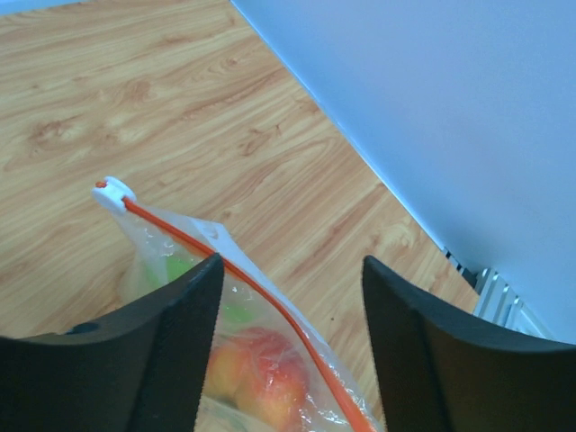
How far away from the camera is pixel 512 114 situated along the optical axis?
1.575ft

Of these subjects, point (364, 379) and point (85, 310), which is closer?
point (85, 310)

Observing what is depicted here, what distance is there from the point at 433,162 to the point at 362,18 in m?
0.252

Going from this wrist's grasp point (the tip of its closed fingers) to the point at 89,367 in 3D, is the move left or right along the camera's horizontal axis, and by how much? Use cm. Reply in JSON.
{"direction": "left", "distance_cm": 3.1}

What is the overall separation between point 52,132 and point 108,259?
0.501 ft

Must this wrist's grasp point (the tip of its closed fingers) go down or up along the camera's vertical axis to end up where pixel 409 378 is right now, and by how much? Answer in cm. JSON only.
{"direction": "down", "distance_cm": 2.1}

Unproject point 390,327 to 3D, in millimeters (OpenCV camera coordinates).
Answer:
(30, 34, 109)

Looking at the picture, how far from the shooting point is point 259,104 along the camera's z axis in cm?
52.6

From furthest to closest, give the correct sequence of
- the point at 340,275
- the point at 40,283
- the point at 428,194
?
1. the point at 428,194
2. the point at 340,275
3. the point at 40,283

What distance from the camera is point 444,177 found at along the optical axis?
592mm

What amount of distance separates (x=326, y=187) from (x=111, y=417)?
1.562ft

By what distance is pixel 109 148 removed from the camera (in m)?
0.395

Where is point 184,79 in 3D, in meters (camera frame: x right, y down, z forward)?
(-0.151, -0.190, 0.479)

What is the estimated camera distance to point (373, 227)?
0.540m

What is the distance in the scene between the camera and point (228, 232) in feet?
1.391

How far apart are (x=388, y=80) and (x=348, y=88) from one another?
7.3 centimetres

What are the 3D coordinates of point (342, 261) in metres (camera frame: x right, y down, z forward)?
(0.067, 0.059, 0.488)

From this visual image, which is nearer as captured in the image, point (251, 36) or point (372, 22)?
point (372, 22)

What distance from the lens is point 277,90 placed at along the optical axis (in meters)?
0.555

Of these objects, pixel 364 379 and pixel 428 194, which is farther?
pixel 428 194

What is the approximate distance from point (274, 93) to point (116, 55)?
0.223 metres

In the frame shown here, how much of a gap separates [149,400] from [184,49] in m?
0.523

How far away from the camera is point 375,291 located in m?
0.129

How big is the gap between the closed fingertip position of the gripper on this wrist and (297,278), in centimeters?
30.1

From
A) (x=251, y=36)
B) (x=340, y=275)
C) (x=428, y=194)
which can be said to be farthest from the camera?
(x=428, y=194)

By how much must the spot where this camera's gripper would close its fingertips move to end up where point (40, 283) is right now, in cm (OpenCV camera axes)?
(-23.1, 3.9, 16.8)

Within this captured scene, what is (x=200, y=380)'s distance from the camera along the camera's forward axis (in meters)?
0.119
